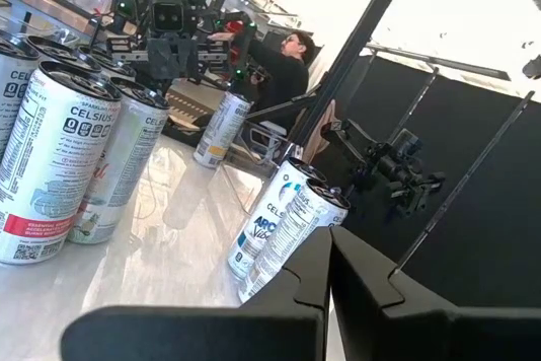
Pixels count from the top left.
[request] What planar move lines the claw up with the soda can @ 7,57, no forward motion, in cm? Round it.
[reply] Left: 21cm; up: 6cm
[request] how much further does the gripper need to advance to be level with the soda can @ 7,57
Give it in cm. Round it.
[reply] 14cm
